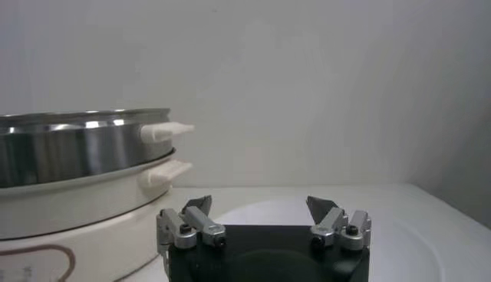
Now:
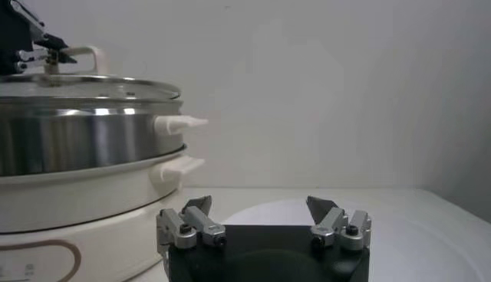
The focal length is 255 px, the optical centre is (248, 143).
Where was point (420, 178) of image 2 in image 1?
[406, 175]
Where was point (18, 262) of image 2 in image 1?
[17, 265]
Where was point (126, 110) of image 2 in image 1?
[115, 122]
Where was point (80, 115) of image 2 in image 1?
[71, 128]
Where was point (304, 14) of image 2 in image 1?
[290, 17]
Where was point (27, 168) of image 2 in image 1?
[21, 180]
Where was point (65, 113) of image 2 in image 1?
[57, 127]
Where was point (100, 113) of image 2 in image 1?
[90, 126]
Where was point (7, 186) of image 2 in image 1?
[4, 196]
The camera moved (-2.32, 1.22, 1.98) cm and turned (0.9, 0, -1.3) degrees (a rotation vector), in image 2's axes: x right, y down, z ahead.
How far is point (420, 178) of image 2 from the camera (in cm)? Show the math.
Same point in image 1: (406, 175)
Lens distortion: small
Without the rotation = (406, 175) rotated by (-0.9, 0, 1.3) degrees = (406, 183)
Disparity in x = 406 - 420 = -14 px
Pixels from centre = 406 - 248 = 158 px
Depth = (focal length * move right - pixels from centre * move ahead) / disparity = (255 * (-2.32) - 158 * 1.98) / (-14) = (-591.6 - 312.84) / (-14) = -904.44 / (-14) = 64.6 cm
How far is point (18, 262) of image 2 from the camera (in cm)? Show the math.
Same point in image 1: (17, 265)
Lens distortion: small
Without the rotation = (17, 265) rotated by (-0.9, 0, 1.3) degrees = (12, 265)
Disparity in x = 12 - 18 = -6 px, too small to triangulate
Depth ≈ 24.1 cm
